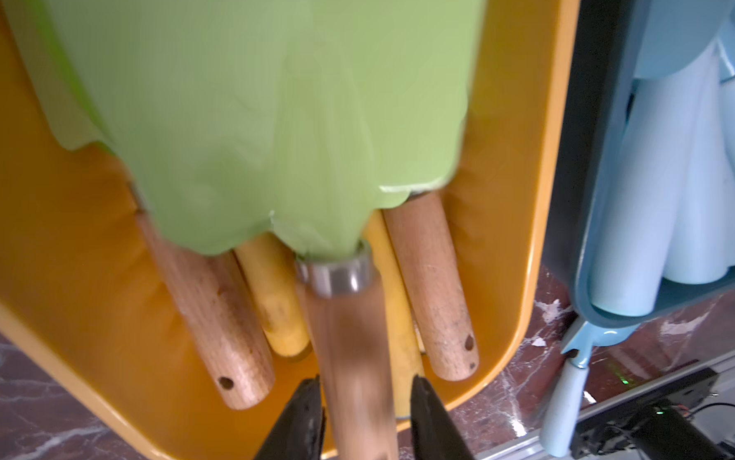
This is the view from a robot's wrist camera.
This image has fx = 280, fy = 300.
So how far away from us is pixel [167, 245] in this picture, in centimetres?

Around 8.4 cm.

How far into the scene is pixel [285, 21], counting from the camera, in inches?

That's 2.3 in.

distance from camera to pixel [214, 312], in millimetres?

About 94 mm from the camera.

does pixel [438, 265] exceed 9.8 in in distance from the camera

No.

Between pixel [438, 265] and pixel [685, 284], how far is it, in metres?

Roughly 0.153 m.

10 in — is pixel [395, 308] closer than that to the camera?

Yes.

